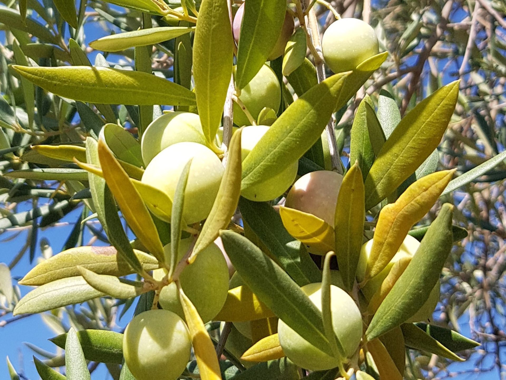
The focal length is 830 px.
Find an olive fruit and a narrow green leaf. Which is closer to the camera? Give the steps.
Olive fruit: at (339, 326), depth ≈ 20.7 cm
Narrow green leaf: at (107, 86), depth ≈ 24.2 cm
Depths: 20.7 < 24.2
Closer: olive fruit
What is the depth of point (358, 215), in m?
0.224
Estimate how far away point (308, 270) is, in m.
0.231
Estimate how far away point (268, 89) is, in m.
0.270
